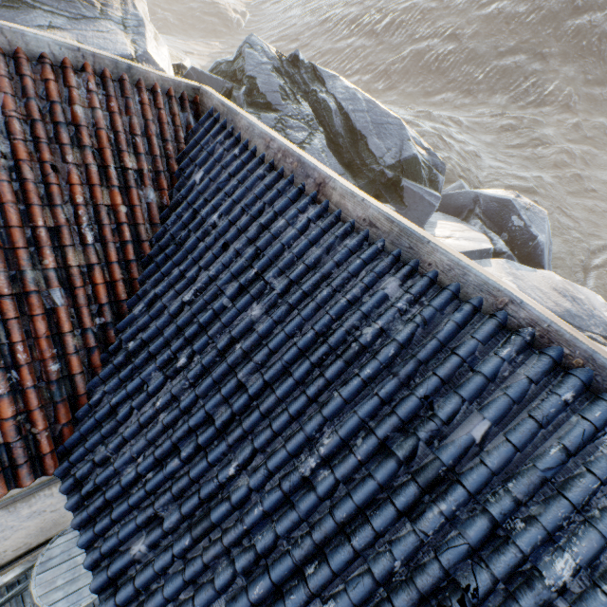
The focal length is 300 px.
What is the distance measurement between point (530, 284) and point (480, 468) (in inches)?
707

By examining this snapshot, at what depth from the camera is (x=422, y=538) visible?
1.90 meters

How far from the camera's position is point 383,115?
58.0 ft

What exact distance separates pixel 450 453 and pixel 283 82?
19.7m

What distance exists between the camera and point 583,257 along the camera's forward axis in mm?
31703

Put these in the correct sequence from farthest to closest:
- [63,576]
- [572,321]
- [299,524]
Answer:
[572,321] → [63,576] → [299,524]

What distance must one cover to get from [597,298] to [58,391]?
2376cm

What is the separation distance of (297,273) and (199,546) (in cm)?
235

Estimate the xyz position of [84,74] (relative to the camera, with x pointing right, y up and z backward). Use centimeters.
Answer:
(-244, 255, -338)

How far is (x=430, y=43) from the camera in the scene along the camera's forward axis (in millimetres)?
68188

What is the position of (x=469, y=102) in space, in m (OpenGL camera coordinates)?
(34.38, 41.43, -62.69)

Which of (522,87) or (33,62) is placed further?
(522,87)

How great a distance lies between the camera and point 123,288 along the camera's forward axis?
348 centimetres

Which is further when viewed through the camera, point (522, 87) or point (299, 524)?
point (522, 87)

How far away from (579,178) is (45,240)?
6263 cm

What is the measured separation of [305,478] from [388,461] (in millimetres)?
633

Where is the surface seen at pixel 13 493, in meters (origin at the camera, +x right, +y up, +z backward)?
(-2.93, -1.92, -3.07)

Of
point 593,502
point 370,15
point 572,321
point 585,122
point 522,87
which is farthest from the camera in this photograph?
point 370,15

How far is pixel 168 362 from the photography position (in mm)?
3059

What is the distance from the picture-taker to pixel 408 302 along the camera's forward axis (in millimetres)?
2408

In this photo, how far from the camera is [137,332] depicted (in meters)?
3.31

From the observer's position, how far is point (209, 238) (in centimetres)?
339
